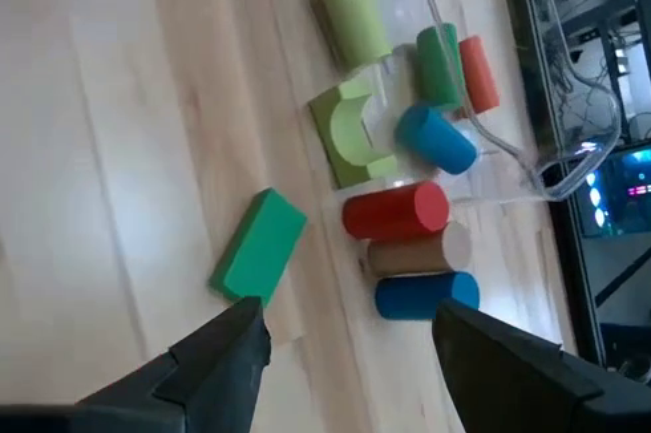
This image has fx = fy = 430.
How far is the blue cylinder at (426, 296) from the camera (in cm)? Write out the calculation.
True span ≈ 6.6 cm
Endpoints: (375, 301), (478, 292)
Span in the image = sqrt((478 - 375)^2 + (301 - 292)^2) = 103 px
Distance from the camera = focal length * true span / span in the image = 430 * 6.6 / 103 = 27.6 cm
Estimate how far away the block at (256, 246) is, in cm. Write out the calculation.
True span ≈ 3.2 cm
Endpoints: (233, 235), (287, 262)
Span in the image = sqrt((287 - 233)^2 + (262 - 235)^2) = 60 px
Distance from the camera = focal length * true span / span in the image = 430 * 3.2 / 60 = 22.9 cm
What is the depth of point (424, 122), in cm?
30.3
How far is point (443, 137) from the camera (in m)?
0.312
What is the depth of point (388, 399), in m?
0.291
